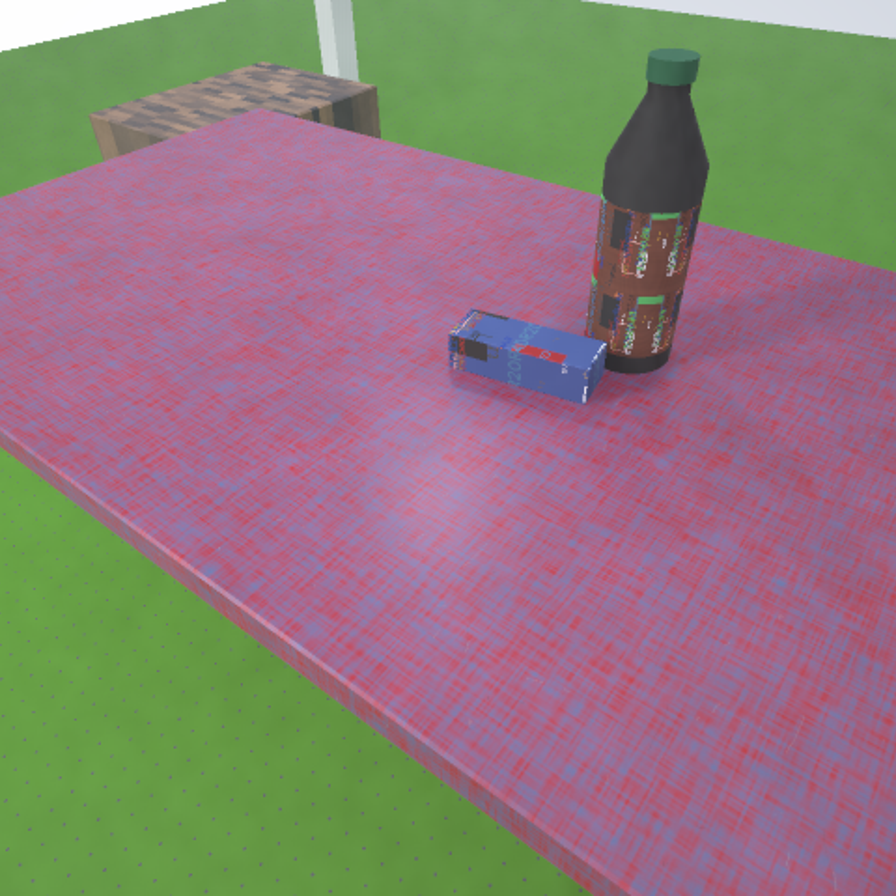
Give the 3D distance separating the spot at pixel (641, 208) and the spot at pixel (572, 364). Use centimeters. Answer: 11.0 centimeters
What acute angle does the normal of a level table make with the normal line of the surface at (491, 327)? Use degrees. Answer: 0 deg
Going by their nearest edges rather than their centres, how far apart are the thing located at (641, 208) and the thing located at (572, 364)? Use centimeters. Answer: 1.0 centimeters
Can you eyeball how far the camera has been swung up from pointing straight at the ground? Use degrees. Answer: 49 deg
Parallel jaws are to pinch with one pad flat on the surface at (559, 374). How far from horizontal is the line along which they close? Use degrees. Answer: 1 deg
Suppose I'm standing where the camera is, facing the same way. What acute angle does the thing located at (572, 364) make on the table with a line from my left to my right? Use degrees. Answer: 28 deg
